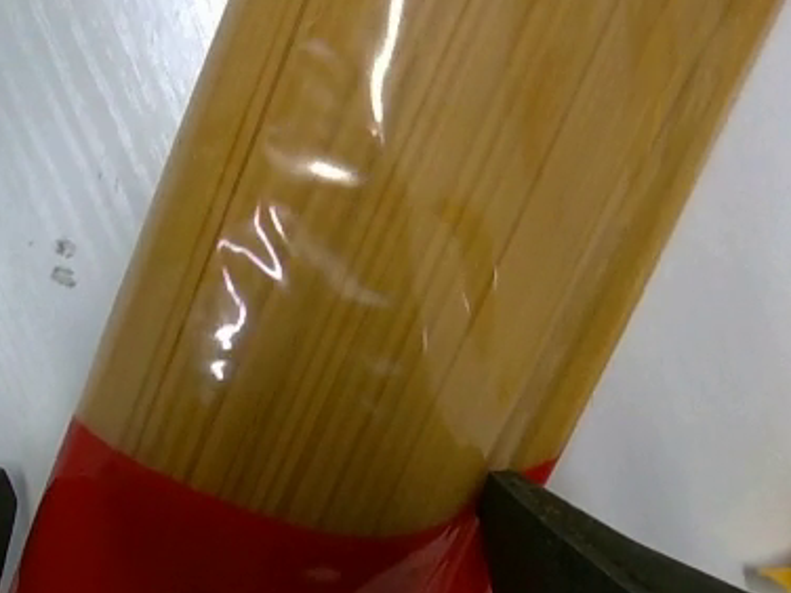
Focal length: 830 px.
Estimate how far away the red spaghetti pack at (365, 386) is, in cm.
14.3
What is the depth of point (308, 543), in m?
0.134
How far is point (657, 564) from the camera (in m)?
0.098
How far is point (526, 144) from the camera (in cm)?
12.6
